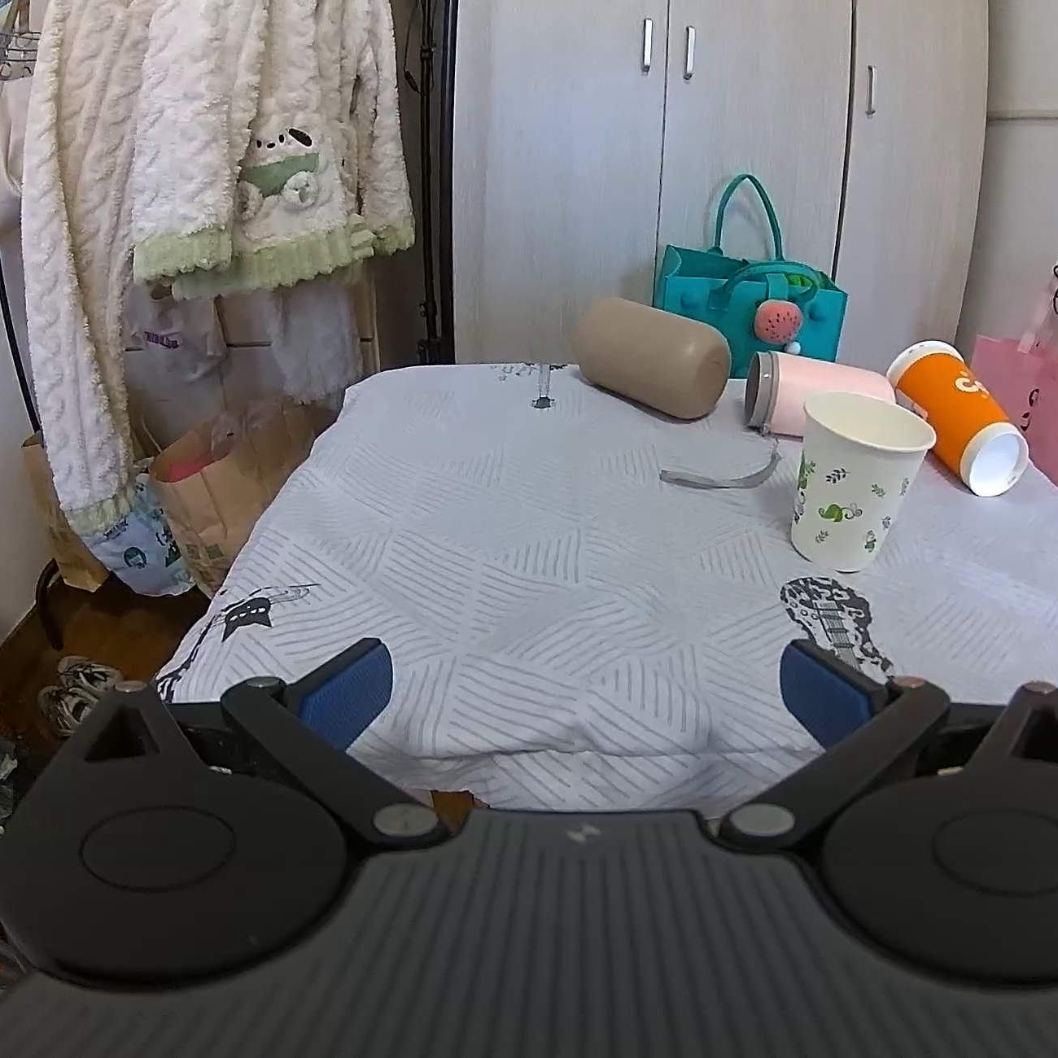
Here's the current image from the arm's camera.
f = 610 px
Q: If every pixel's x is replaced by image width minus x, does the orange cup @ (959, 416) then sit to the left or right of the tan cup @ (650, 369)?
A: Left
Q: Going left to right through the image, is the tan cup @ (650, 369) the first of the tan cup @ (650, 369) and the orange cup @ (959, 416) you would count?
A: Yes
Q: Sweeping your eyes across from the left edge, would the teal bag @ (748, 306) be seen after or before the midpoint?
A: After
